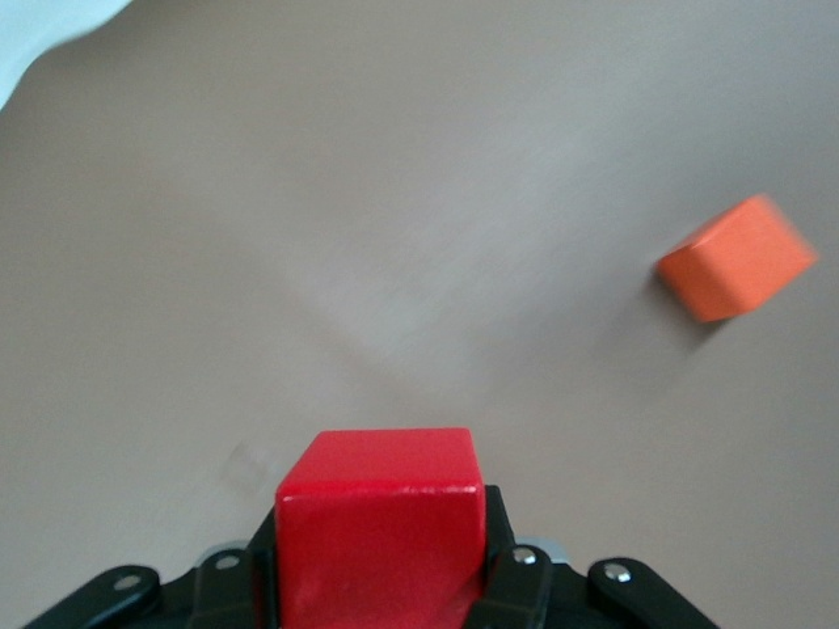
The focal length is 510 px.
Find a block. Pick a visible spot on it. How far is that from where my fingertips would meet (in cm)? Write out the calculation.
Where the fingertips would meet: at (391, 512), depth ≈ 16.4 cm
Block: at (380, 511), depth ≈ 12.2 cm
Forward = object depth - fingertip depth = 12.2 - 16.4 = -4.2 cm
Right of the fingertips ≈ 0.0 cm
Down from the fingertips ≈ -1.6 cm
Total distance = sqrt(forward^2 + right^2 + down^2) = sqrt((-4.2)^2 + 0.0^2 + (-1.6)^2) = 4.5 cm
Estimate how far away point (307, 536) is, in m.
0.121
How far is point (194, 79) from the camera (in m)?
0.334
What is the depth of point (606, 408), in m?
0.313
